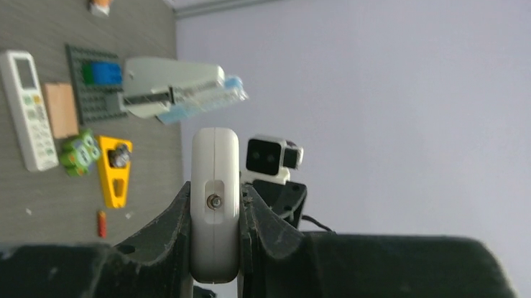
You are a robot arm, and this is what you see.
what length is the long white remote control at x=16, y=60
Reply in plain English.
15.1 cm, roughly.

